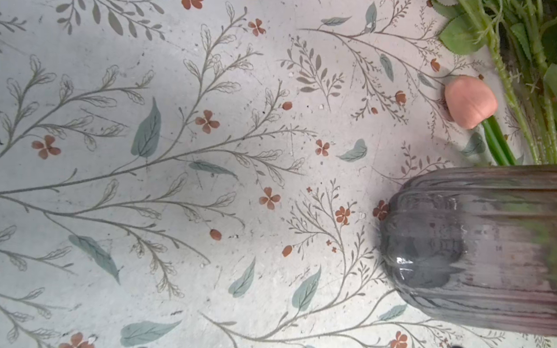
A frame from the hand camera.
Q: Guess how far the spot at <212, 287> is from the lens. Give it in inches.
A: about 7.3in
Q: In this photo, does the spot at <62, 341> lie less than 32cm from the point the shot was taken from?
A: yep
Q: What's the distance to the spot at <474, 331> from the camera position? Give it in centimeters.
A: about 24.0cm
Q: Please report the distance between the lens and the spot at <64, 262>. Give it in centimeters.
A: about 16.6cm
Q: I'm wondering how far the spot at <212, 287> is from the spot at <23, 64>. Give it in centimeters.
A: about 15.6cm
